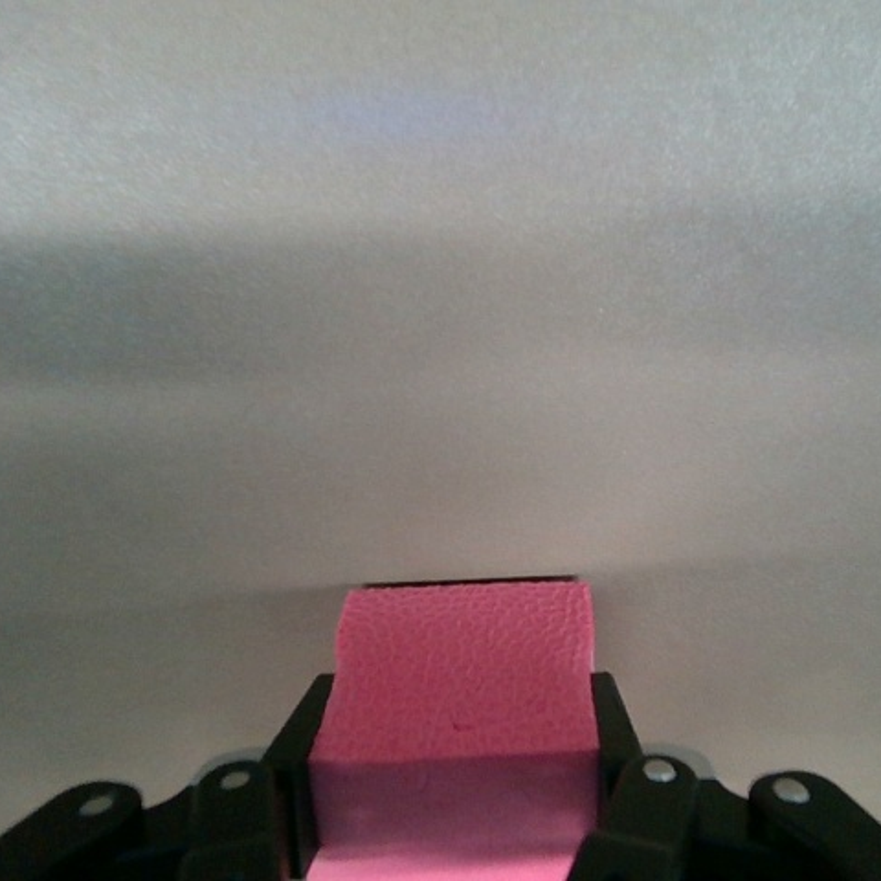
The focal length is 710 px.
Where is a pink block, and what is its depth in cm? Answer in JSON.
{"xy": [454, 762], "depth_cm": 12.2}
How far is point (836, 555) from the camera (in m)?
0.179
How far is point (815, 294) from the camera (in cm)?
15.9
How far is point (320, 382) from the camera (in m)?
0.163
